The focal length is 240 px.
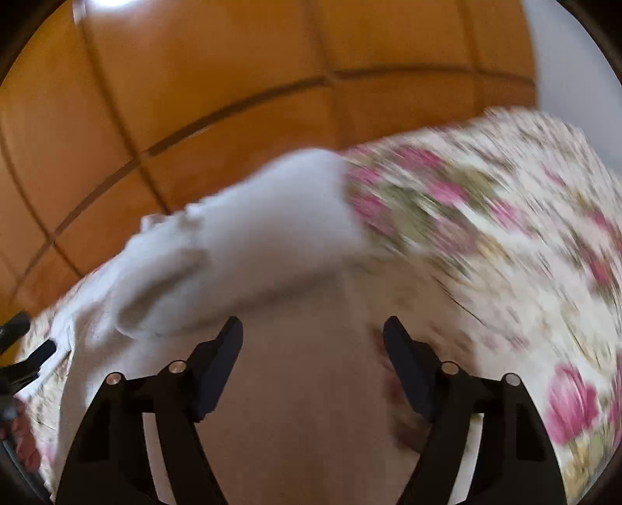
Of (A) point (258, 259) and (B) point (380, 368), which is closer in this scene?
(B) point (380, 368)

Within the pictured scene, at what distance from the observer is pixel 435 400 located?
60mm

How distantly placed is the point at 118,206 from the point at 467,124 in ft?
2.469

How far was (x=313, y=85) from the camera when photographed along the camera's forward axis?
0.337 metres

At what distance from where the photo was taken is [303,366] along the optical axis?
5.52 inches

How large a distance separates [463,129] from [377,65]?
205 millimetres

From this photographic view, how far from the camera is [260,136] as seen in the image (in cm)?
37.9

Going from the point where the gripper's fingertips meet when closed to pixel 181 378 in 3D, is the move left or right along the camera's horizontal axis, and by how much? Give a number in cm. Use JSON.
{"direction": "left", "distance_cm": 4.6}

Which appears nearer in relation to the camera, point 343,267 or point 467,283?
point 467,283

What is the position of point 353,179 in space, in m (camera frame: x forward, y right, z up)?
(0.292, 0.052, 0.102)

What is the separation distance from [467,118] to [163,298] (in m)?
0.686

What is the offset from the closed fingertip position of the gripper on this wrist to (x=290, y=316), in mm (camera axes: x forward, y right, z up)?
(42, -17, -5)

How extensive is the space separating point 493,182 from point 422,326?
0.230 metres

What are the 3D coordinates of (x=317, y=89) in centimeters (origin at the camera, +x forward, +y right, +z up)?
(34.4, 0.9, 29.8)

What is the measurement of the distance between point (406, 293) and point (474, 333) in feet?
0.194

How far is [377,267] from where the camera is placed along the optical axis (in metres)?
0.189

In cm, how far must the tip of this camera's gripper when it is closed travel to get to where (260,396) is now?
6.1

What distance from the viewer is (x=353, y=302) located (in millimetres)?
168

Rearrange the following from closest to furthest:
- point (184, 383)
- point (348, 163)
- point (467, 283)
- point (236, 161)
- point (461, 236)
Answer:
point (184, 383), point (467, 283), point (461, 236), point (348, 163), point (236, 161)

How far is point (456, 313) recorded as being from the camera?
138mm

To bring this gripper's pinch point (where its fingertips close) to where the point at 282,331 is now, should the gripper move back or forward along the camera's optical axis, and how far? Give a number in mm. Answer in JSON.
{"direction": "forward", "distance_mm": 34}

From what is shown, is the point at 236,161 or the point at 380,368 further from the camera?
the point at 236,161

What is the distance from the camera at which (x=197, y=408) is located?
60 millimetres

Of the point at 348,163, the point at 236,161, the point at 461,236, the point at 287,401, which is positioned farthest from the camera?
the point at 236,161

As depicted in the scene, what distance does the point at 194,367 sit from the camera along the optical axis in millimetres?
73

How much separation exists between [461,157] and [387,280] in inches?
9.95

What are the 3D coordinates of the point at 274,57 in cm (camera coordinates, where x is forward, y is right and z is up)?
(28.8, -6.3, 33.5)
